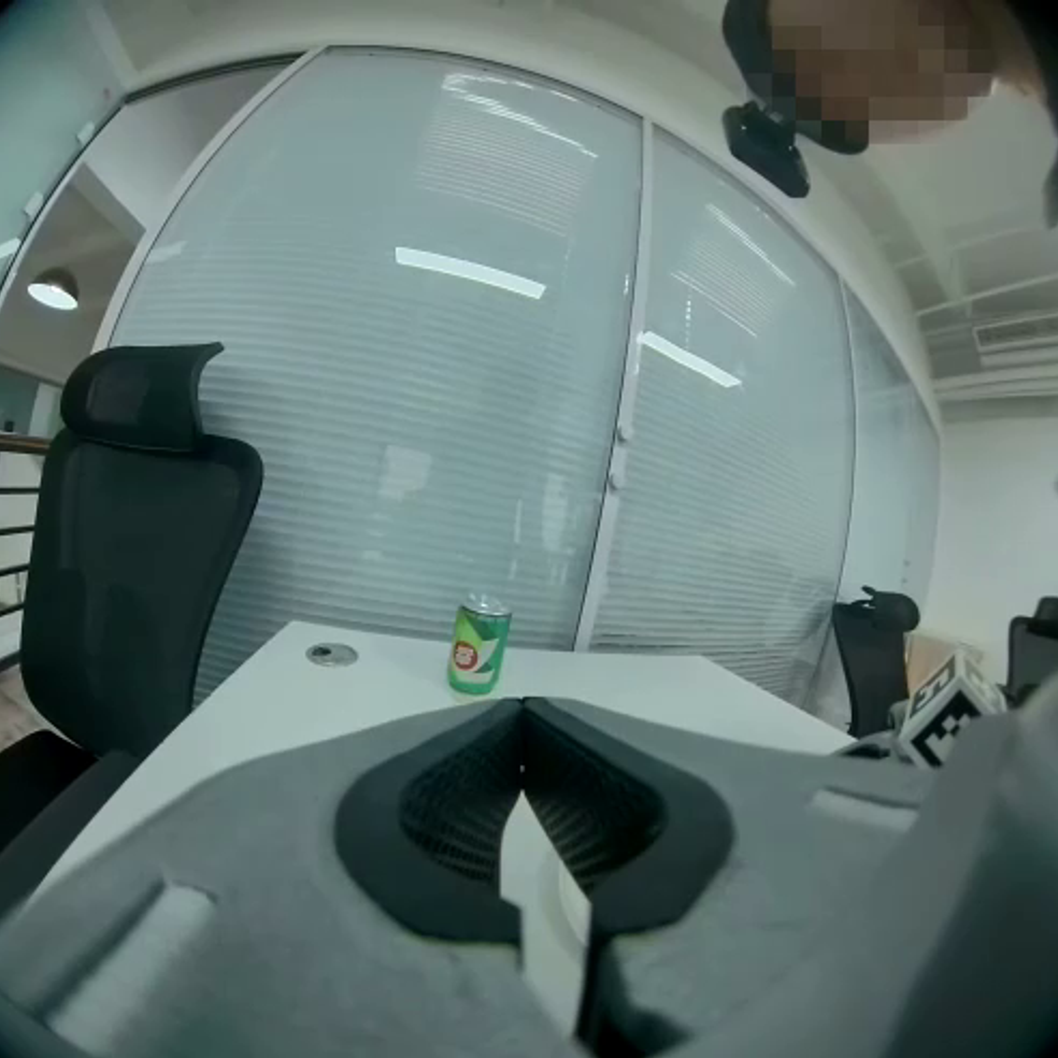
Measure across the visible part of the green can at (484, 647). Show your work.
Physical size ≈ 5.9 cm
Endpoints: (453, 643), (504, 651)
Size in the image = sqrt((504 - 453)^2 + (651 - 643)^2) = 52 px
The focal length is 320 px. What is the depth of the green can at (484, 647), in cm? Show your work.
Distance = focal length * physical size / size in the image = 320 * 5.9 / 52 = 36.3 cm
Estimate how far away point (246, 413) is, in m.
0.43
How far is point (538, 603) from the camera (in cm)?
61.0
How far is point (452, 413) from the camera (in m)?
0.53
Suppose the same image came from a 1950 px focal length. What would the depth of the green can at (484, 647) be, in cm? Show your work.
Distance = focal length * physical size / size in the image = 1950 * 5.9 / 52 = 221.2 cm
